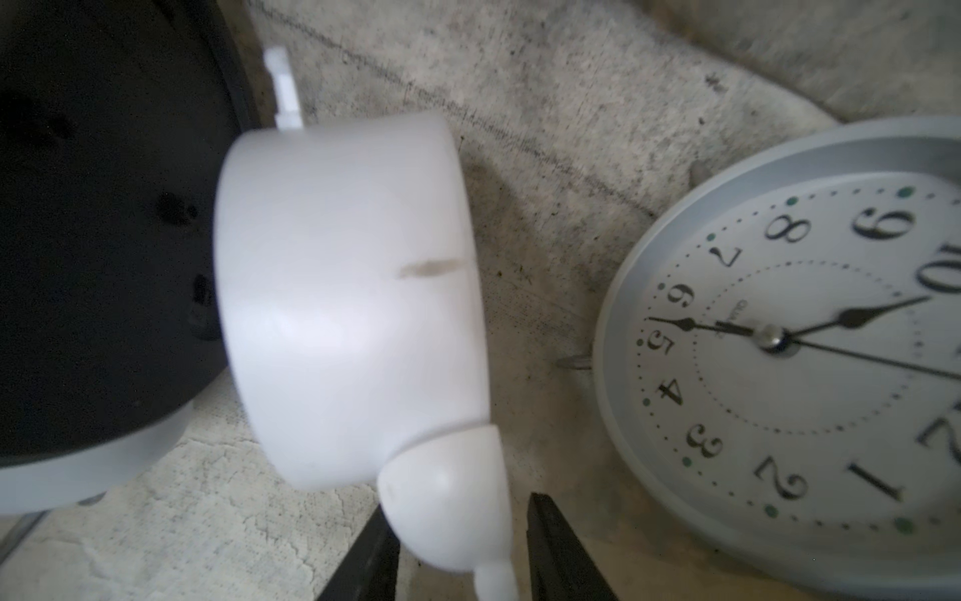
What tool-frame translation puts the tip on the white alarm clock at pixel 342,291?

left 0.022 m, then up 0.066 m, then back 0.010 m

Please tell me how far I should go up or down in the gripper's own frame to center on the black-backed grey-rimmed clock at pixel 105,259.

up 0.066 m

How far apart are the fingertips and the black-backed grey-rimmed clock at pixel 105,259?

0.102 m

